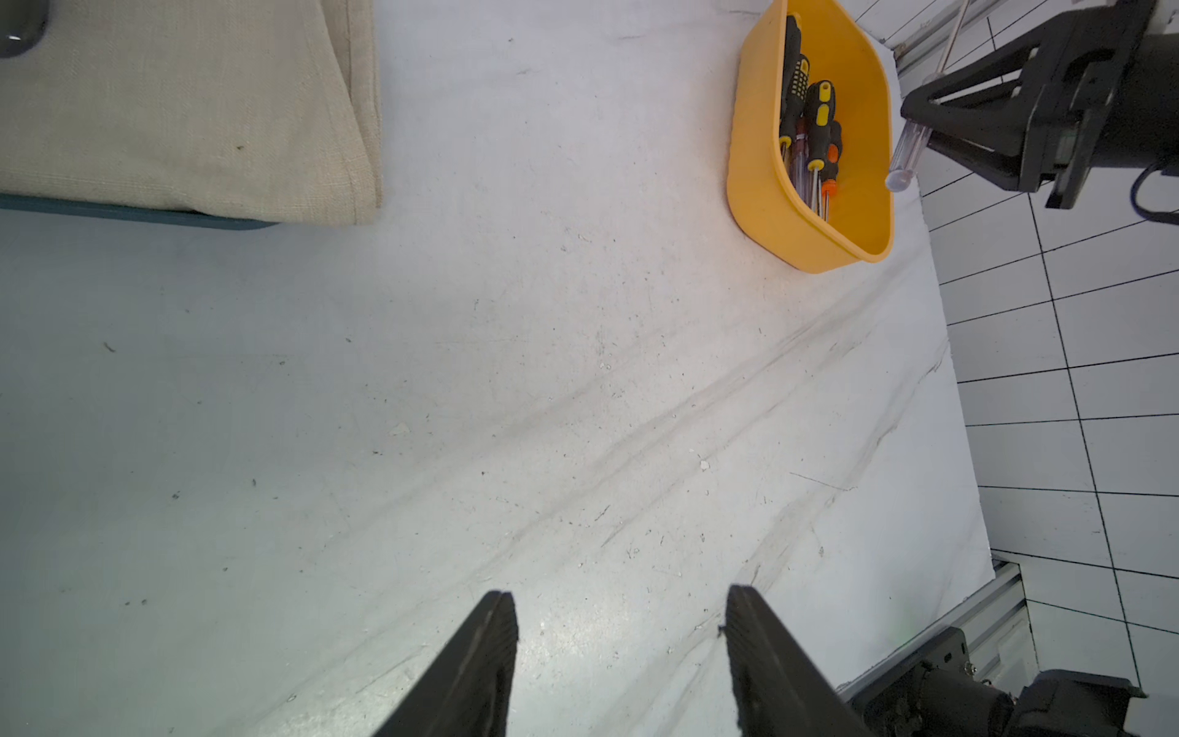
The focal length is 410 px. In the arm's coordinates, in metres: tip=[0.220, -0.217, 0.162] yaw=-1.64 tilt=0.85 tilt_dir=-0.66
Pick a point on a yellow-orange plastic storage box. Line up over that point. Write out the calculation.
Yellow-orange plastic storage box: pixel (775, 218)
Where the gripper would land: (457, 524)
Error right in the image ≈ 0.220 m
Error up in the image ≈ 0.208 m
Image right, in the arm's axes = (cos(yaw), sin(yaw)) = (cos(-1.64), sin(-1.64)) = (-0.069, -0.998)
Image up, in the arm's axes = (-sin(yaw), cos(yaw)) = (0.998, -0.069)
Move = error right · image right + error up · image up = 0.220 · (-0.069, -0.998) + 0.208 · (0.998, -0.069) = (0.192, -0.234) m
Target = tip + move = (0.220, -0.217) + (0.192, -0.234) = (0.412, -0.451) m
Distance to move = √(0.192² + (-0.234)²) = 0.303 m
Already lined up (within 0.02 m)? 0.303 ≥ 0.02, so no
